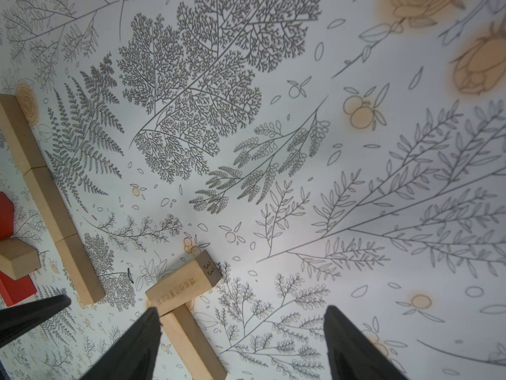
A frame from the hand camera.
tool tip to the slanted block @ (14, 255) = 0.35 m
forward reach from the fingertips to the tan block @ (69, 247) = 0.12 m
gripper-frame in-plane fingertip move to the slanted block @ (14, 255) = 0.30 m to the left, then 0.11 m down
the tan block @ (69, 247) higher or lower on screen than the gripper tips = higher
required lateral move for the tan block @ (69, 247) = left
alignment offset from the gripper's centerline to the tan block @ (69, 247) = 0.19 m to the left, then 0.07 m down
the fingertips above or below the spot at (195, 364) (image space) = above
